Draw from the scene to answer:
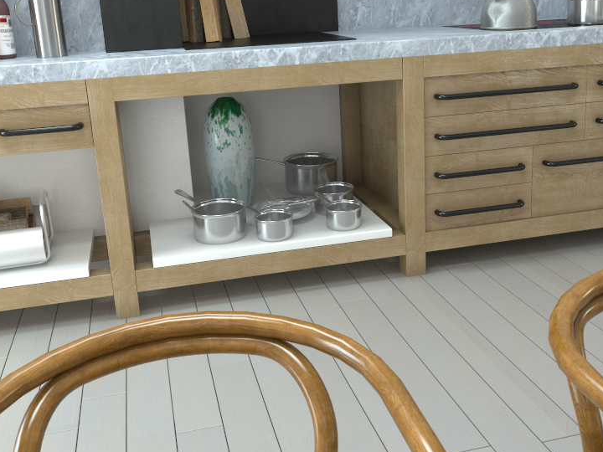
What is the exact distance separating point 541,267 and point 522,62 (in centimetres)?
85

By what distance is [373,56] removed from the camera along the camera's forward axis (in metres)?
2.77

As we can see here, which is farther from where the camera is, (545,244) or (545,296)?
(545,244)

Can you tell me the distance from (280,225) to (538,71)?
3.98ft

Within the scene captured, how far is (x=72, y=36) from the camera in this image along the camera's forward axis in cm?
297

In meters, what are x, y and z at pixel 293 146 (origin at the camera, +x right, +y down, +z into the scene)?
(-0.04, -0.41, 3.78)

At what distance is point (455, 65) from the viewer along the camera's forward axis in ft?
9.34

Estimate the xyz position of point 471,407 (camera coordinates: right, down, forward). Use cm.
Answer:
(48, 51, 211)

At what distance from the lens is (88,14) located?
2960 mm

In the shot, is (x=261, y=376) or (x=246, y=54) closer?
(x=261, y=376)

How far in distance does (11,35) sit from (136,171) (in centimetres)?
73

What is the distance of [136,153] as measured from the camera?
3179 mm

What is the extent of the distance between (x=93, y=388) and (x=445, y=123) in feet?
5.32

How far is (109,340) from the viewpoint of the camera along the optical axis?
101cm

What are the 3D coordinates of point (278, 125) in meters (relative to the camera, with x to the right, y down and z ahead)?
(-0.12, -0.51, 3.73)

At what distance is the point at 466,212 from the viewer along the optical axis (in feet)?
9.81

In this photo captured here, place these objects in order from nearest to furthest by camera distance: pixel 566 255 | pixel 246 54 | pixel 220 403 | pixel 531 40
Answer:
pixel 220 403 → pixel 246 54 → pixel 531 40 → pixel 566 255

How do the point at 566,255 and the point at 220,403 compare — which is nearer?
the point at 220,403

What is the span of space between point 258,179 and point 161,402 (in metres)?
1.72

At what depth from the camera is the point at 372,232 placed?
2970 millimetres

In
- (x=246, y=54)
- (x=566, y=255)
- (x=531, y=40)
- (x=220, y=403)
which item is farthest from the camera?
(x=566, y=255)

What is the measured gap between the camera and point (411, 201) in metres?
2.97

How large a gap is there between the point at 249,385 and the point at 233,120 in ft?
4.41
